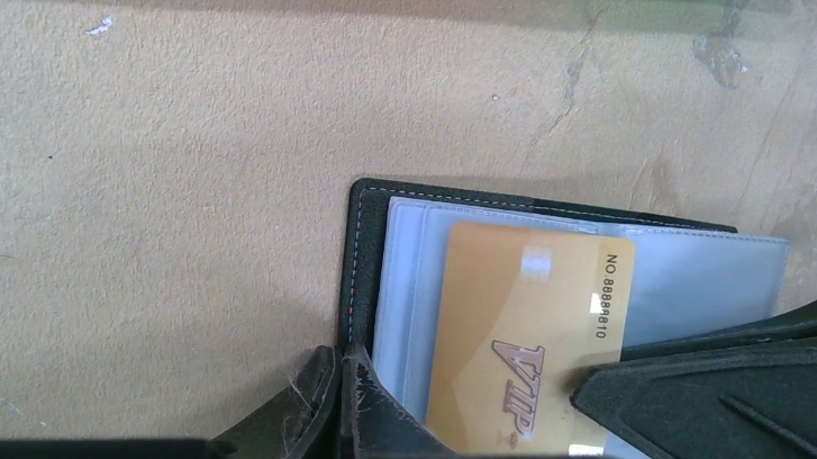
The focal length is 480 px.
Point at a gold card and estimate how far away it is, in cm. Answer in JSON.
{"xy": [534, 303], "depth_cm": 14.7}
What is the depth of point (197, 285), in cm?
13.4
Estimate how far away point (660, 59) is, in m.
0.190
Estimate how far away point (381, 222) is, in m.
0.150
